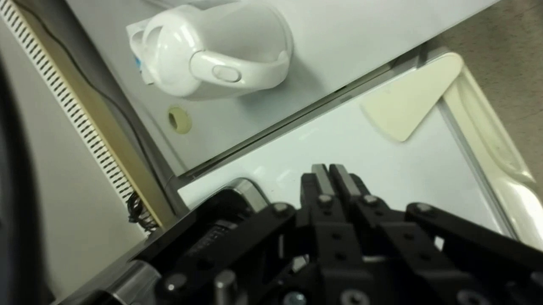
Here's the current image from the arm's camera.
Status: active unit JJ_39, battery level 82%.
Say whether the electric kettle at (x=243, y=38) is located less than 0.6 m from the camera that shot this. Format: JSON -> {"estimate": true}
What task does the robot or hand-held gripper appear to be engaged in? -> The gripper appears to be positioned over a white work surface, possibly preparing to manipulate an item, although it is not visibly holding anything.
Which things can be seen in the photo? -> A white kettle, white surfaces, a pale flat wedge-shaped piece, a slotted strip, a dark cable and a black gripper.
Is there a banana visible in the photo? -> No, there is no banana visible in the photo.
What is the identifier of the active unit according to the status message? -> JJ_39
